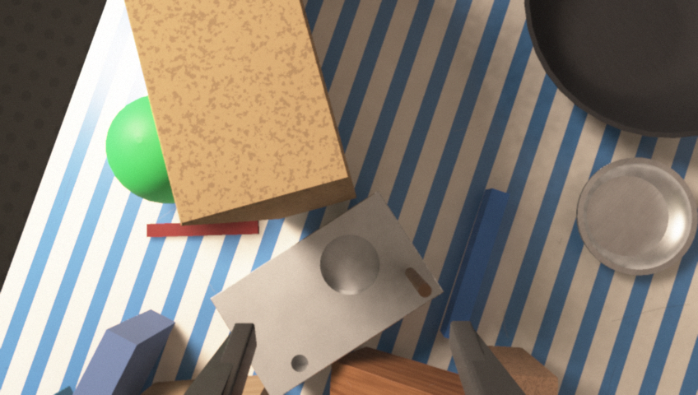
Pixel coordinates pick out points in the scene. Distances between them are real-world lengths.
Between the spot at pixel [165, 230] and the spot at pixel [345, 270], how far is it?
about 12.9 centimeters
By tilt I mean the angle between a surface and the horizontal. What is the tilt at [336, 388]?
about 37 deg
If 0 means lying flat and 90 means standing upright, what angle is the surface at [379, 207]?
about 0 deg
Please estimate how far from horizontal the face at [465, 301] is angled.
about 0 deg
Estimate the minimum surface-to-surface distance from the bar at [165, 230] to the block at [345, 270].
about 2.0 centimeters
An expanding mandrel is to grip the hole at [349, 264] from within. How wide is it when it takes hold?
about 3.4 centimeters
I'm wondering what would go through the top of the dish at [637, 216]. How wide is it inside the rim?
about 6.8 centimeters
